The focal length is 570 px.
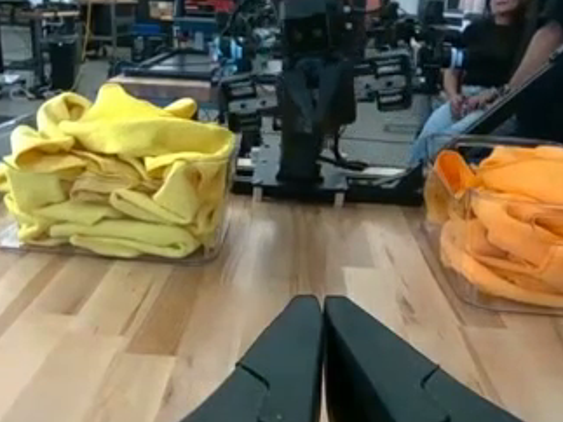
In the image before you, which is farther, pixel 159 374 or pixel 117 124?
pixel 117 124

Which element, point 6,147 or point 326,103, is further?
point 6,147

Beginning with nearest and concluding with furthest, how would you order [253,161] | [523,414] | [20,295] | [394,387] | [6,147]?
[394,387], [523,414], [20,295], [6,147], [253,161]

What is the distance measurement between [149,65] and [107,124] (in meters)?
1.711

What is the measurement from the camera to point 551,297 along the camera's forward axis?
493mm

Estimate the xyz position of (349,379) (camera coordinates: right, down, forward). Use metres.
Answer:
(0.010, 0.024, 0.079)

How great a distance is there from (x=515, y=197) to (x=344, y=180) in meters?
0.297

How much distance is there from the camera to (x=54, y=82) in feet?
14.957

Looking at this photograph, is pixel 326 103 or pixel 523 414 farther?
pixel 326 103

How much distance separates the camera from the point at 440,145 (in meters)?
0.641

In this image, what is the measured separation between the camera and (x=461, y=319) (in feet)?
1.580

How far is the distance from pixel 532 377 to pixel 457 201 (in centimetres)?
18.2

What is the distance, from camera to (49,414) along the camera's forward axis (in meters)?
0.340

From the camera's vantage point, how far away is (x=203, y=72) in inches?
81.29

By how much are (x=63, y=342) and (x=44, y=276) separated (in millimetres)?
118

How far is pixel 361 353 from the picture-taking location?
7.9 cm

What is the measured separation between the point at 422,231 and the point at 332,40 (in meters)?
0.259

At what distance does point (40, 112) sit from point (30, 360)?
0.280m

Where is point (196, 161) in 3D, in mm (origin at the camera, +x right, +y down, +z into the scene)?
(-80, -46, 529)

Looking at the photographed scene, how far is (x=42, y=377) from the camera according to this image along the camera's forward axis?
1.229 feet

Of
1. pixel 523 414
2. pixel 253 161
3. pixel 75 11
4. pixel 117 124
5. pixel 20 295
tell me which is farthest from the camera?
pixel 75 11

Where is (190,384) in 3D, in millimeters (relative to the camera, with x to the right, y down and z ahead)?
(-61, 118, 379)

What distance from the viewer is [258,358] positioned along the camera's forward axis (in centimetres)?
7.7
